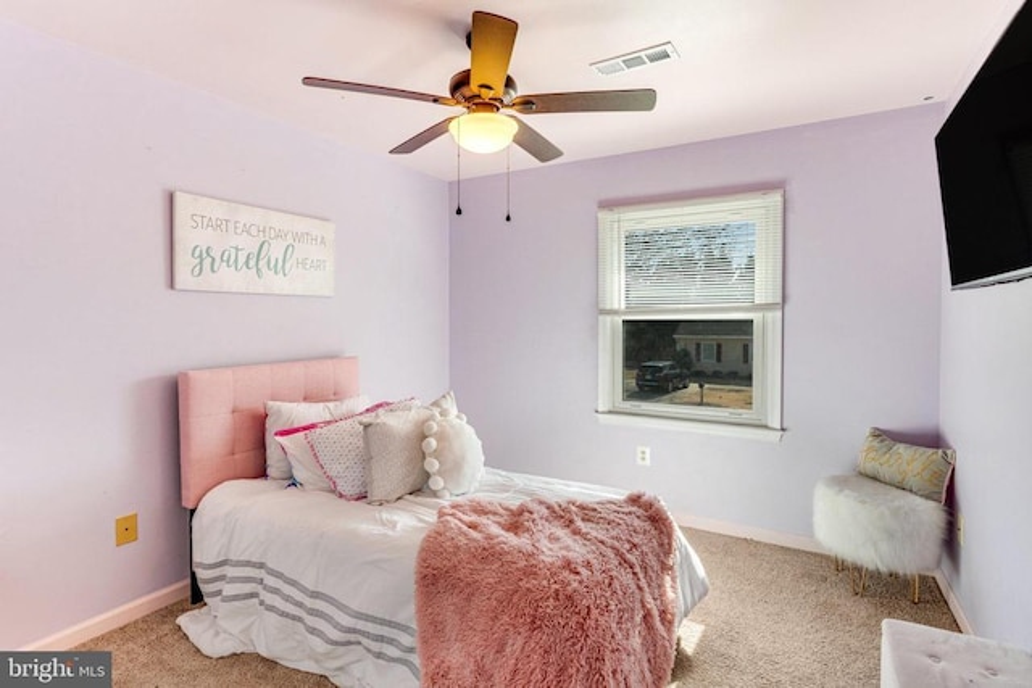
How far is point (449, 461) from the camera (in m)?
2.502
